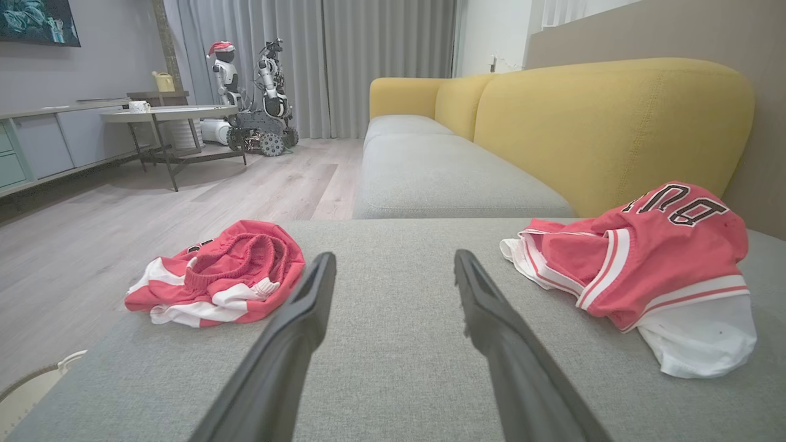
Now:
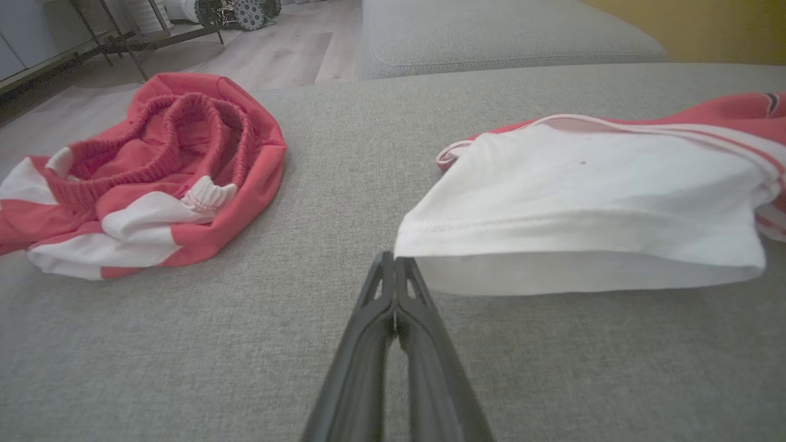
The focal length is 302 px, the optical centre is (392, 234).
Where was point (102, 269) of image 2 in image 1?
[201, 321]
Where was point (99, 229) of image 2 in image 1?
[208, 300]
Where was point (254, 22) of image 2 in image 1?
[274, 150]
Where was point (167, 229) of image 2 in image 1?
[244, 302]
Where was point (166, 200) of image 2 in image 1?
[245, 288]
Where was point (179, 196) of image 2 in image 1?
[250, 286]
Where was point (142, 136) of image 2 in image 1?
[229, 253]
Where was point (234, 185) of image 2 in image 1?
[279, 283]
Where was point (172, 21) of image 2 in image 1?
[204, 141]
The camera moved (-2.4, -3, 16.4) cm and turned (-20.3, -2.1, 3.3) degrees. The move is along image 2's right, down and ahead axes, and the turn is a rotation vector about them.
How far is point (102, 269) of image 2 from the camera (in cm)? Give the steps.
Match in image 1: (201, 321)
Lens distortion: too large to triangulate
Depth by eye ≈ 15.1 cm
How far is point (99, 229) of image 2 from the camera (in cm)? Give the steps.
Match in image 1: (208, 300)
Lens distortion: too large to triangulate
Depth by eye ≈ 14.7 cm
